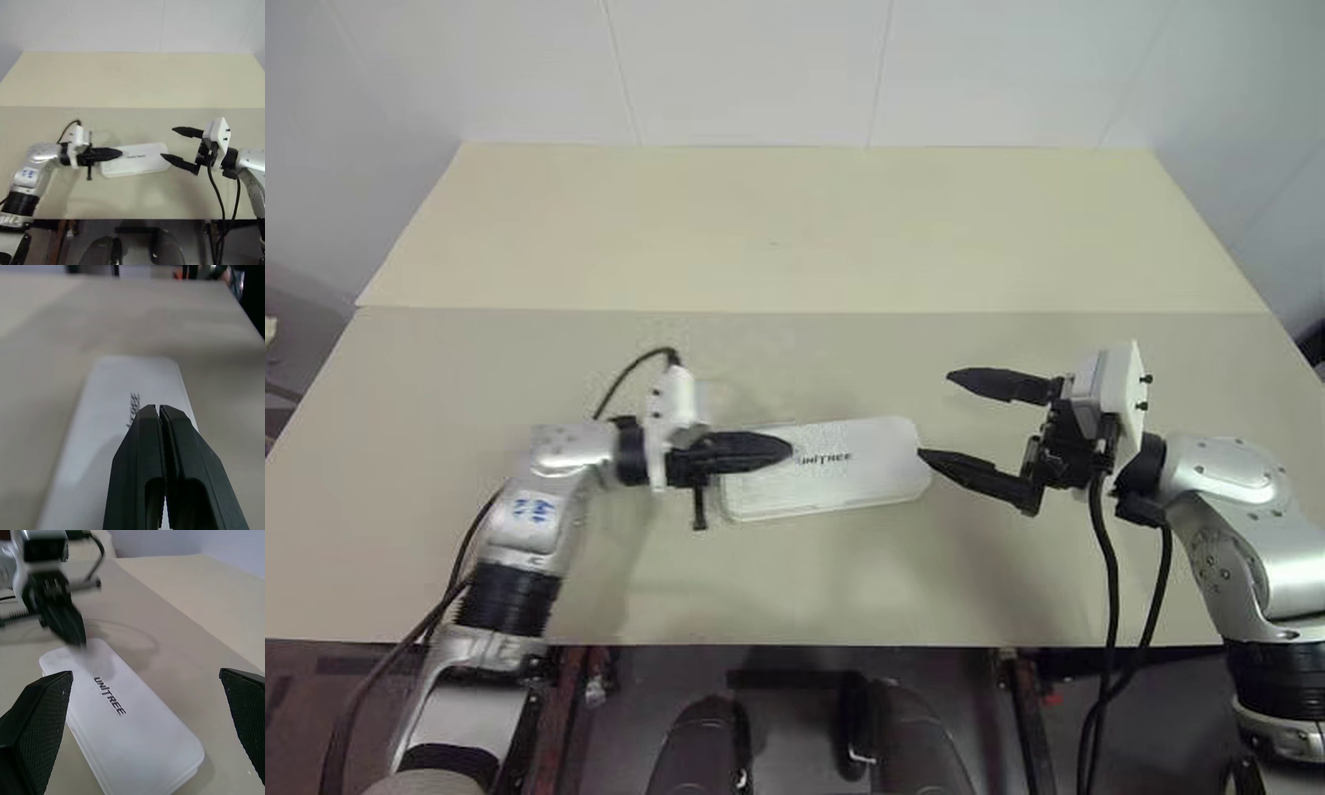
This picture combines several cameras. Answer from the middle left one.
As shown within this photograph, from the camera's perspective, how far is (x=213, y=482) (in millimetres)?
59

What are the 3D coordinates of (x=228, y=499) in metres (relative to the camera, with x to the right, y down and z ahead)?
(0.026, 0.027, 0.056)

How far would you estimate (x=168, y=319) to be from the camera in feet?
1.220

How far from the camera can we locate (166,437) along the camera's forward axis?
0.238ft

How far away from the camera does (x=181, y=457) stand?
0.205ft

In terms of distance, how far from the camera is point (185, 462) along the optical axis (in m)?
0.062

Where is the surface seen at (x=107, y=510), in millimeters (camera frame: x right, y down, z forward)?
(-6, 29, 56)

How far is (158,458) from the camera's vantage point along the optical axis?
0.206ft

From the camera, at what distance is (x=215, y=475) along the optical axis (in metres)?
0.061

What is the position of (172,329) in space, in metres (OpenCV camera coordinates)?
(0.063, -0.107, 0.340)

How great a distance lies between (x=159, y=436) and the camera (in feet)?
0.231

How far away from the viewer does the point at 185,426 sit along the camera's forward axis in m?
0.073
